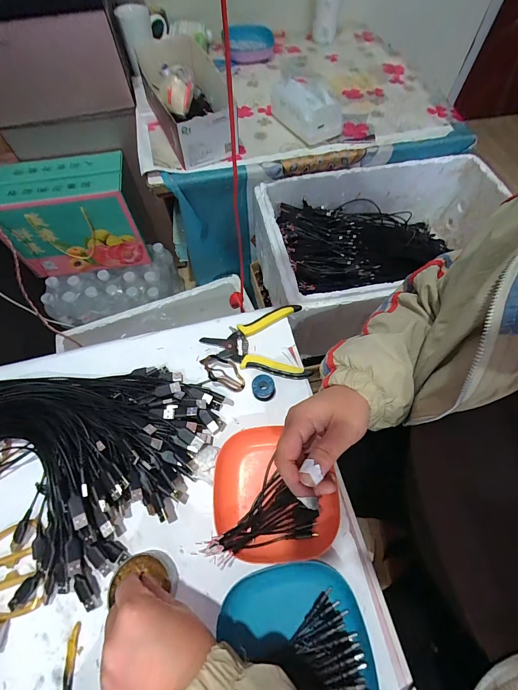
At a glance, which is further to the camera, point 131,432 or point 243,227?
point 243,227

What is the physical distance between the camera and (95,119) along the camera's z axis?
69.4 cm

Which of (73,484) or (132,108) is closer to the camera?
(73,484)

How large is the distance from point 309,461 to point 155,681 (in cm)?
18.6

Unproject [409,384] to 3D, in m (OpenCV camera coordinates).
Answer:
(0.149, 0.039, 0.306)

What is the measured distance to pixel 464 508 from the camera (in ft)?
0.797

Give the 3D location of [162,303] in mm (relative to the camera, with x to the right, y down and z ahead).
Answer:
(-263, -113, 848)

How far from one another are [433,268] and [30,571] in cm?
58.2

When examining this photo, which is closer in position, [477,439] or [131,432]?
[477,439]

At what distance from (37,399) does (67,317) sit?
0.605 metres

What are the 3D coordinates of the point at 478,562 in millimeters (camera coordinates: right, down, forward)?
(159, 158, 224)

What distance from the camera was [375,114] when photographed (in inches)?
27.82

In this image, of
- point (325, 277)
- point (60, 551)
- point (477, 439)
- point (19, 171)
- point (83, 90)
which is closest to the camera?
point (477, 439)

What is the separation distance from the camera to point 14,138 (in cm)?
70.5

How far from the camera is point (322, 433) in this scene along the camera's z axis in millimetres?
288

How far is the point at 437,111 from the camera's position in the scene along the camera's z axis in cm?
71.5

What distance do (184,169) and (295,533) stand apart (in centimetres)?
65.4

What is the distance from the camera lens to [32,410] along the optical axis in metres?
0.382

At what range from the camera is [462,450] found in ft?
0.807

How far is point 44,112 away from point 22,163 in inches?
5.65

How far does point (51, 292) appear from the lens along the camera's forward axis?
88.3 cm

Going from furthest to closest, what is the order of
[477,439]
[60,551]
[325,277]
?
[325,277] → [60,551] → [477,439]

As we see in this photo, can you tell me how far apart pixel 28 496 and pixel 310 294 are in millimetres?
482
